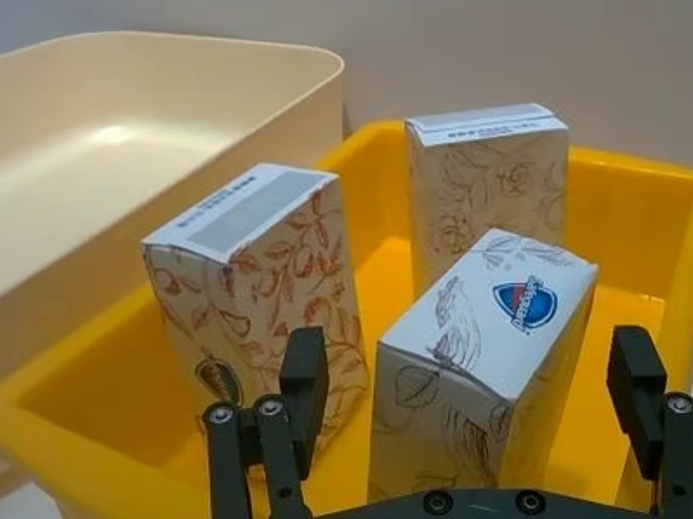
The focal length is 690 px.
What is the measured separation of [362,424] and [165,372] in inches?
3.02

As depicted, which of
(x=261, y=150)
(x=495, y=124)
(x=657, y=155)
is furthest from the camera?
(x=657, y=155)

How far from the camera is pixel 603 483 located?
237 millimetres

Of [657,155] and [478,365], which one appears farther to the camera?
[657,155]

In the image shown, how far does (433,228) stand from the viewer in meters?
0.275

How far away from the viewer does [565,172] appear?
270mm

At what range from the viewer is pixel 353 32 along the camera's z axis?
1.450 feet

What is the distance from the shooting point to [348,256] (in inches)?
9.92

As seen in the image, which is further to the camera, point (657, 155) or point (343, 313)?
point (657, 155)

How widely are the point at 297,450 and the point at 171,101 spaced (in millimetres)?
436

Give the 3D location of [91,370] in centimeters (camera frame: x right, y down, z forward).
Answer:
(-7.9, 3.4, 22.6)

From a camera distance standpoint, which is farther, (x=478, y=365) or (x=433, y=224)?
(x=433, y=224)

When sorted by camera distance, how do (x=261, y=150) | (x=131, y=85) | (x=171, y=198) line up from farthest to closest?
(x=131, y=85) → (x=261, y=150) → (x=171, y=198)

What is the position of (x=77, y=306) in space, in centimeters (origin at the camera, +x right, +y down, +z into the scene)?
(-9.9, 1.7, 26.7)

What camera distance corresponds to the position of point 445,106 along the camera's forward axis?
43.7 cm

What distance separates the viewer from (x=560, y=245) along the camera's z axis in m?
0.287

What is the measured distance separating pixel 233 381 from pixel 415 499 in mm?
113

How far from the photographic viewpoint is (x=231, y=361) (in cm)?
21.9

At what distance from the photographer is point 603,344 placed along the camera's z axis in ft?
0.984

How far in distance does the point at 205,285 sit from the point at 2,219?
12.17 inches

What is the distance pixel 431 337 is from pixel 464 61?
0.295 metres

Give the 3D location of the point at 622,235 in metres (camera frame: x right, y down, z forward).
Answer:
(0.132, -0.011, 0.314)
